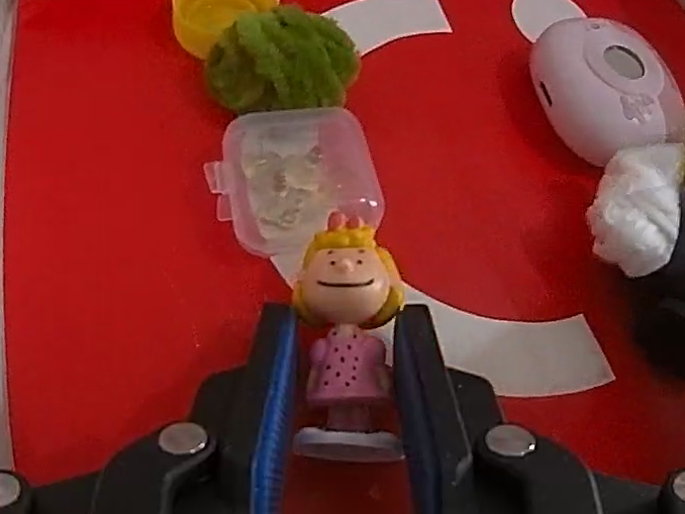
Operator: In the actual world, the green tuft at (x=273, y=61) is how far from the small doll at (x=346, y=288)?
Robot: 0.058 metres
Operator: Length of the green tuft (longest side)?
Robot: 0.038 metres
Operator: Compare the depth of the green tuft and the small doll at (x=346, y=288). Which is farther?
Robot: The green tuft
